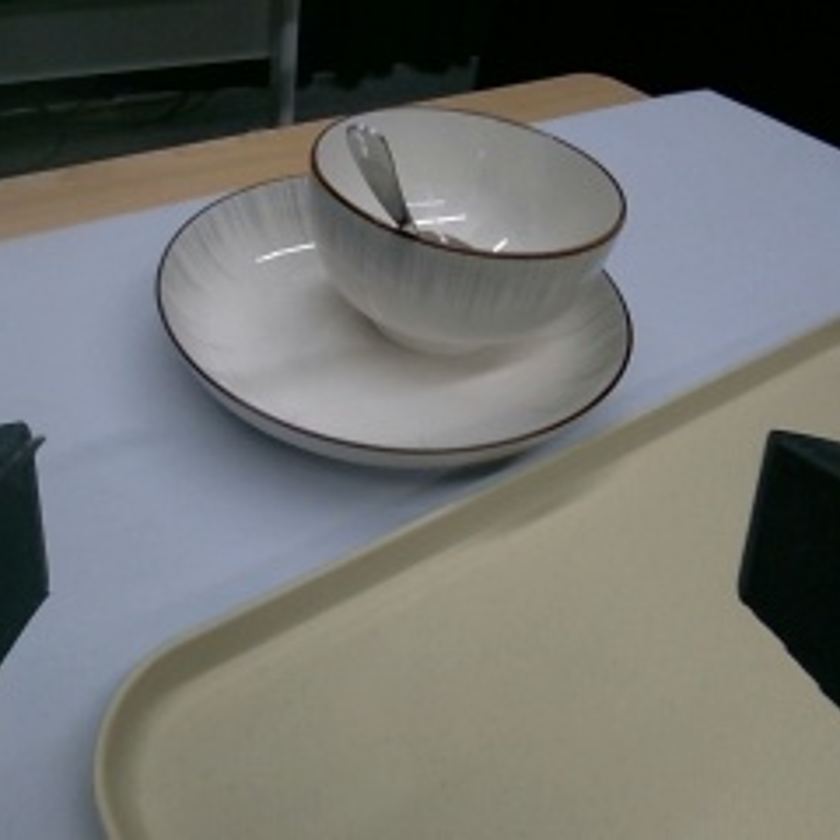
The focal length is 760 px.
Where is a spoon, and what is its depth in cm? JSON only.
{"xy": [362, 138], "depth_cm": 30.4}
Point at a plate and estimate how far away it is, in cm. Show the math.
Position in the image: (372, 404)
Opposite edges: (162, 268), (592, 405)
Span in pixels = sqrt((592 - 162)**2 + (405 - 268)**2) = 451 px
Physical span ~ 16.5 cm
Depth = focal length * physical span / span in pixels = 760 * 16.5 / 451 = 27.8 cm
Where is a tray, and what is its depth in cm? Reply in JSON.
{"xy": [519, 677], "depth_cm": 21.1}
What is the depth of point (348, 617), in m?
0.22
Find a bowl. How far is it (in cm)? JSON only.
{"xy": [509, 187], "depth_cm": 31.3}
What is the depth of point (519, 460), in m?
0.27
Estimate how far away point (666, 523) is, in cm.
25.5
